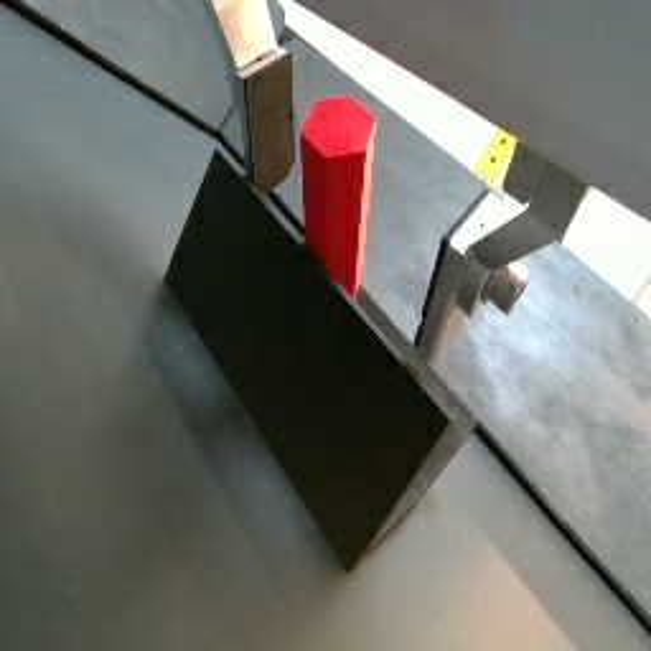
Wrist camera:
(1) Find the depth of point [314, 29]. In inches, please.
Solution: 25.0 in.
(2) what is distance of point [588, 492] to the camera
In inches, please.
Solution: 11.6 in.
(3) Could you estimate how far point [596, 461] is from the camera? In inches, please.
Solution: 12.0 in.
(4) What's the range from the camera to point [413, 448]? In inches, please.
Solution: 4.4 in.
(5) Could you work out the distance between point [413, 448] and point [436, 616]? In inches, please.
Solution: 2.1 in.
